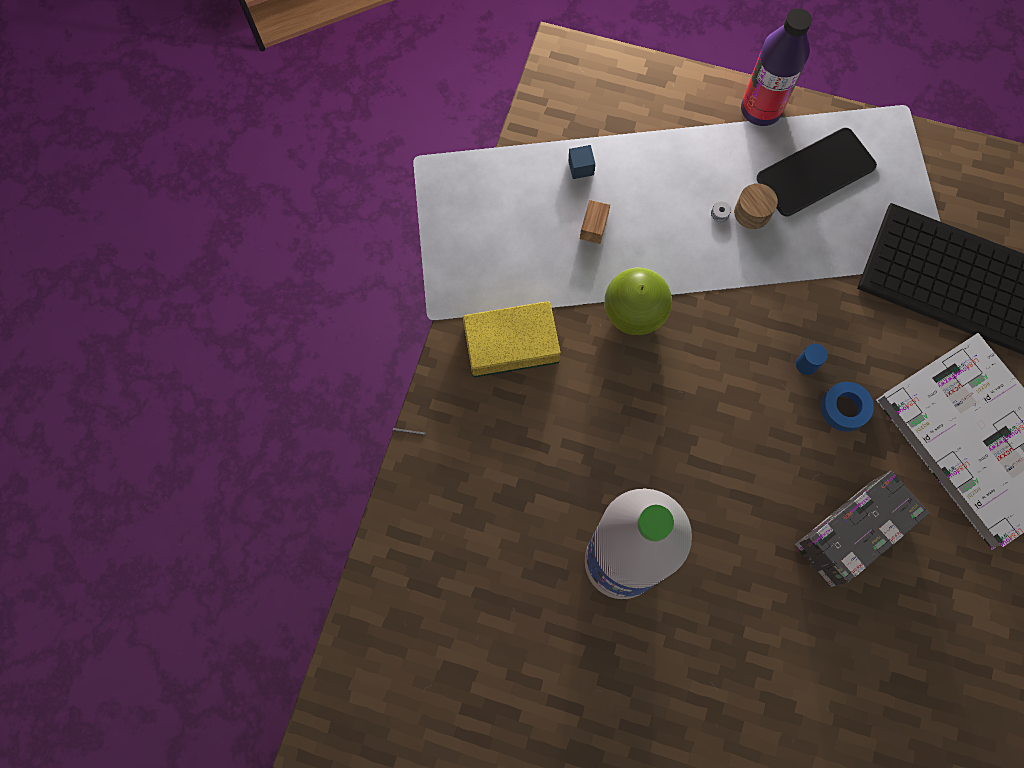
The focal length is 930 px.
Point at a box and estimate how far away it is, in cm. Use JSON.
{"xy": [861, 529], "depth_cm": 104.3}
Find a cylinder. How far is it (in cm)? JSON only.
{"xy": [755, 206], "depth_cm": 119.9}
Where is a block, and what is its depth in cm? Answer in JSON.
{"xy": [594, 221], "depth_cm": 120.5}
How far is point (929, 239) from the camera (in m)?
1.201
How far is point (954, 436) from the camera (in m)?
1.116
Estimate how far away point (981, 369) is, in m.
1.141
